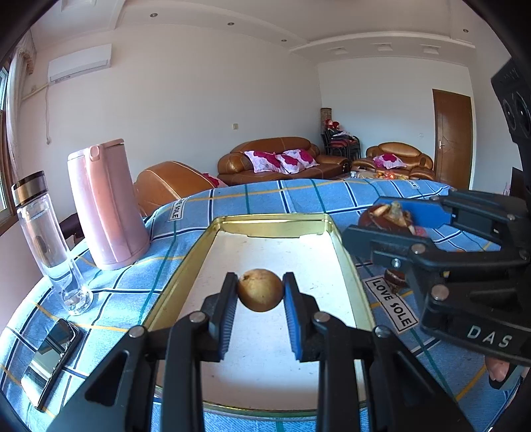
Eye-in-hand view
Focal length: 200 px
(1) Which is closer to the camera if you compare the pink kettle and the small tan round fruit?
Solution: The small tan round fruit.
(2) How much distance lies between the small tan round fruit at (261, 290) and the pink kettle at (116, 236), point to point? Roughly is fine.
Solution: About 0.29 m.
